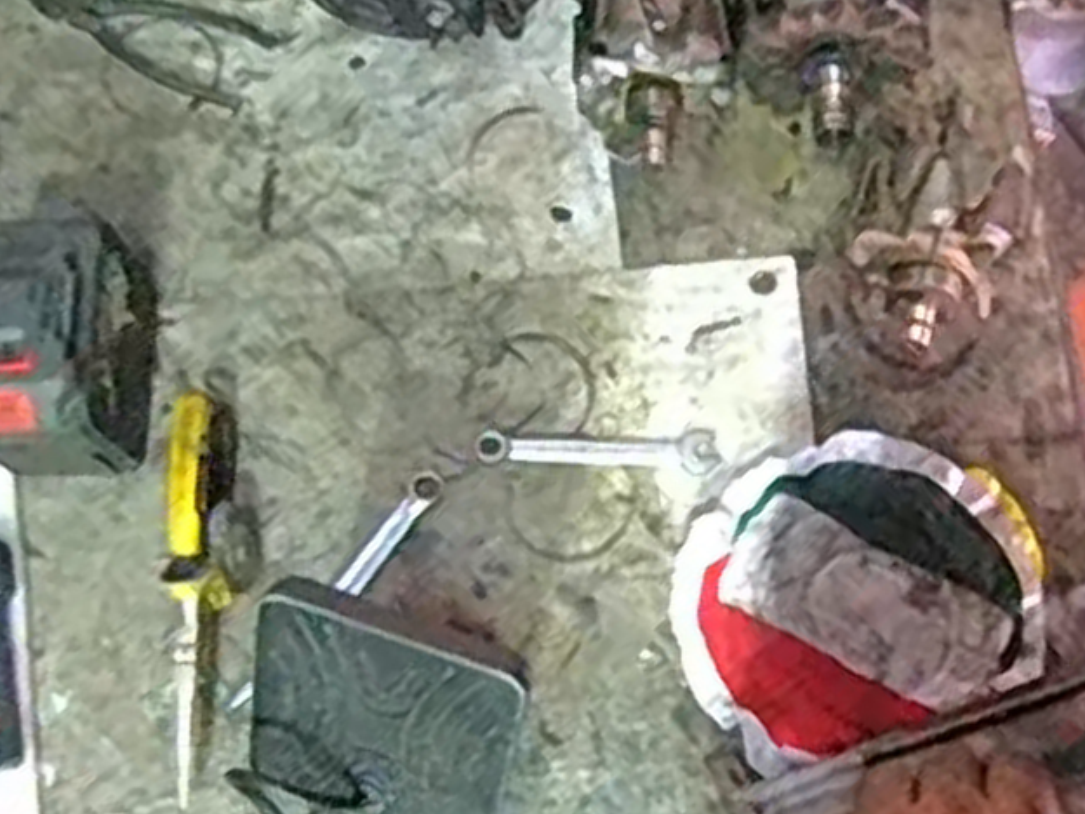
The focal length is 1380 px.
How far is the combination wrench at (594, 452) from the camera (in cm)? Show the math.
Opposite edges: (476, 452), (719, 452)
Physical span across the view ≈ 13.1 cm
Span in pixels = 719 − 476 = 243 px
Distance = focal length × physical span / span in pixels = 1380 × 13.1 / 243 = 74.4 cm
